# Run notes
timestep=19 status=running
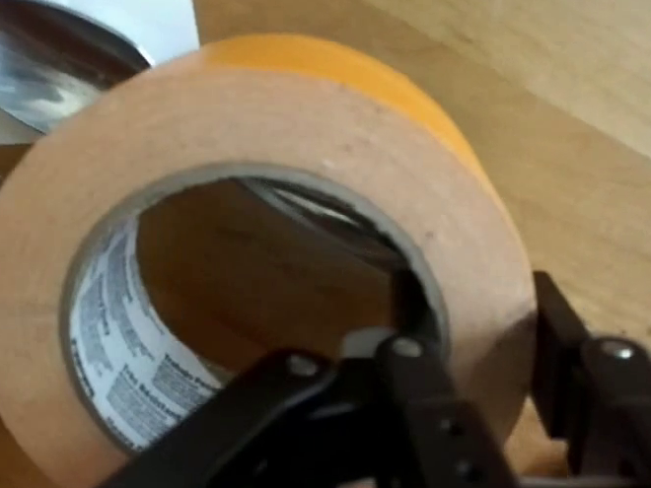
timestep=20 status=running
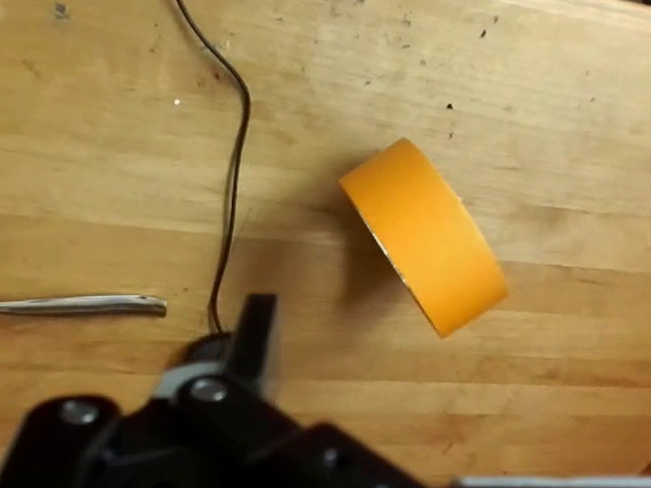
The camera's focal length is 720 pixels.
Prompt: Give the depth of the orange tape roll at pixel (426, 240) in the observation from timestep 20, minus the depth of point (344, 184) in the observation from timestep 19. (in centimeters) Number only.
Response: 27.1

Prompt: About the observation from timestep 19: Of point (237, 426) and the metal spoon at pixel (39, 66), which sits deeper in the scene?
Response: metal spoon at pixel (39, 66)

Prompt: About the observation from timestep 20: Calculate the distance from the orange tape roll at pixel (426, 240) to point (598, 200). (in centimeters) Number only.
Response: 20.5

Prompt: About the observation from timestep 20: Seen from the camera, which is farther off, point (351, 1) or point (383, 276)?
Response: point (383, 276)

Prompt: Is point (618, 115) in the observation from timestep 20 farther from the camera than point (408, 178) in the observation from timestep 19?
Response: Yes

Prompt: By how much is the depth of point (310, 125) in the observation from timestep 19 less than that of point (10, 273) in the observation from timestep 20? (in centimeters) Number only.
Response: 32.7

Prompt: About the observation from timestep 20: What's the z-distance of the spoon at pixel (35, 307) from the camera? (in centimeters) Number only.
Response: 46.2

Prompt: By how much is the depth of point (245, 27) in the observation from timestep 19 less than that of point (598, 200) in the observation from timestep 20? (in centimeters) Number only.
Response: 33.1

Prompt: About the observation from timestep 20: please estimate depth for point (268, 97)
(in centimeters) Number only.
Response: 44.8

